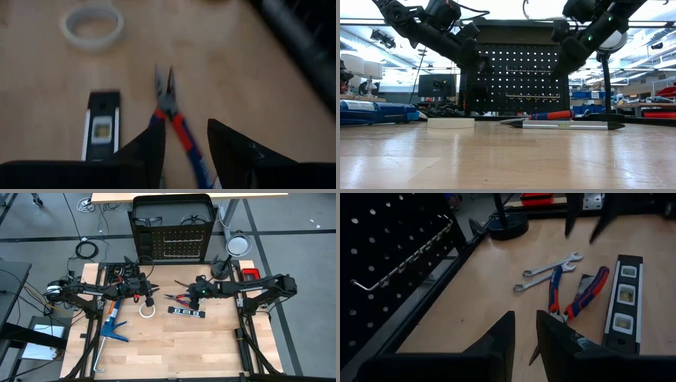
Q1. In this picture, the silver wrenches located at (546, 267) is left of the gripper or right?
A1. right

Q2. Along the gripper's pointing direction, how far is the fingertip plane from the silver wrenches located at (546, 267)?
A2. ~26.7 cm

